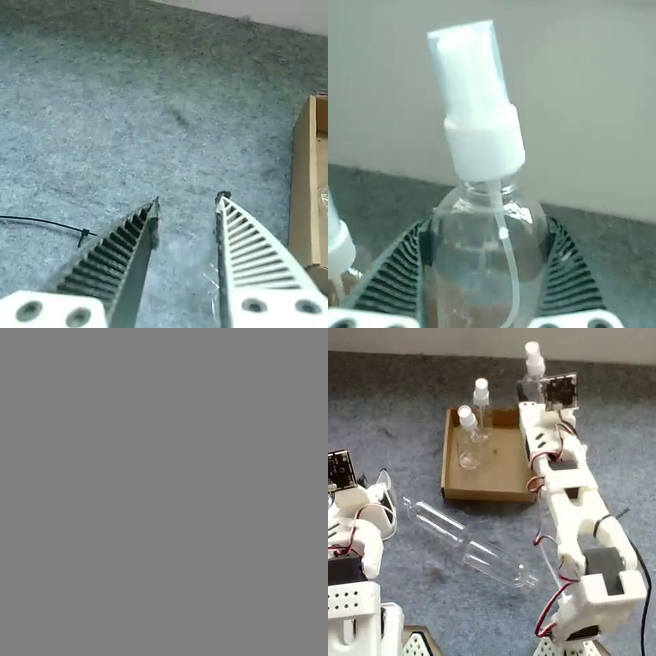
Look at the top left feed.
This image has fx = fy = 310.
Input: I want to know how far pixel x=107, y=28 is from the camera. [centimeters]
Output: The camera is 36.8 centimeters from pixel x=107, y=28.
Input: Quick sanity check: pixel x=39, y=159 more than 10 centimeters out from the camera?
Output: yes
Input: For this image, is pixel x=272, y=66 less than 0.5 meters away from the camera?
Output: yes
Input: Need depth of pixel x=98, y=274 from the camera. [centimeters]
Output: The camera is 9.2 centimeters from pixel x=98, y=274.
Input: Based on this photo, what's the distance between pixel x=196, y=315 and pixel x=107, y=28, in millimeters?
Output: Just about 320 millimeters.
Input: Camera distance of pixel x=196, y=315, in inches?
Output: I'd say 8.0 inches.
